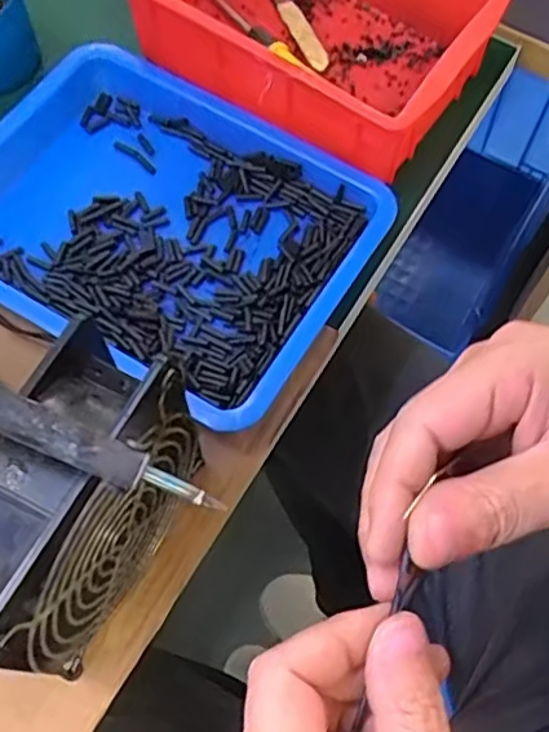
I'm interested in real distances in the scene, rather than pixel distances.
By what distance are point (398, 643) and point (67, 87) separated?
38.2 centimetres

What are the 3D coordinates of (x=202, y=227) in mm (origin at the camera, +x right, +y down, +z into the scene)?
(-41, -78, 425)

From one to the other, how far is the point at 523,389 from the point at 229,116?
27.7cm

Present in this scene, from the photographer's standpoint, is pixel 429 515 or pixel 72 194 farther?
pixel 72 194

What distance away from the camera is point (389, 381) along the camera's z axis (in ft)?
1.787

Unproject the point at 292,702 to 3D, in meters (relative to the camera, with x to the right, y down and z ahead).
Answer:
(0.005, 0.099, 0.204)

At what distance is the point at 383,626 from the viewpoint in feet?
0.719

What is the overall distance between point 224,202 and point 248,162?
2.9cm

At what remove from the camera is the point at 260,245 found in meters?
0.418

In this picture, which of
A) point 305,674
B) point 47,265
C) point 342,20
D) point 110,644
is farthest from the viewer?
point 342,20

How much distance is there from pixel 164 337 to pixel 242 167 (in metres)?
0.122

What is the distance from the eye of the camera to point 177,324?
1.290 feet

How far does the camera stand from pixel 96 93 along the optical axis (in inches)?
18.25

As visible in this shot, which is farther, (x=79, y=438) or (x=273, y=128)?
(x=273, y=128)

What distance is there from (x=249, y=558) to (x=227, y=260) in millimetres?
744

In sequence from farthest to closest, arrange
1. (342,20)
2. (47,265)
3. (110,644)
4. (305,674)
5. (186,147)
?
(342,20) > (186,147) > (47,265) > (110,644) > (305,674)

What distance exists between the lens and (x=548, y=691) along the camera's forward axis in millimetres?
433

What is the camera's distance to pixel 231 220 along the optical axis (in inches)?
16.81

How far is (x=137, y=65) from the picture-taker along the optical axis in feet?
1.476

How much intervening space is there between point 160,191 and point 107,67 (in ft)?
0.284

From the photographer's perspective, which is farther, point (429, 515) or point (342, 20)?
point (342, 20)

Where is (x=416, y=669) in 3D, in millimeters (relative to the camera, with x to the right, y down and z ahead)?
(44, 93, 213)

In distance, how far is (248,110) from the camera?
0.444 meters
